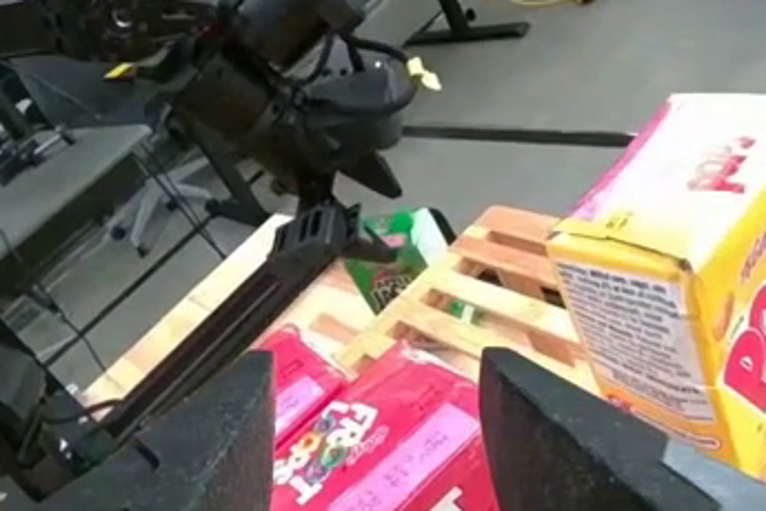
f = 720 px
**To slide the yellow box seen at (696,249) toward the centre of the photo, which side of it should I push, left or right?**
Right.

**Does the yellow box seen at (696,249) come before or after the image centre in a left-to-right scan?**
After.

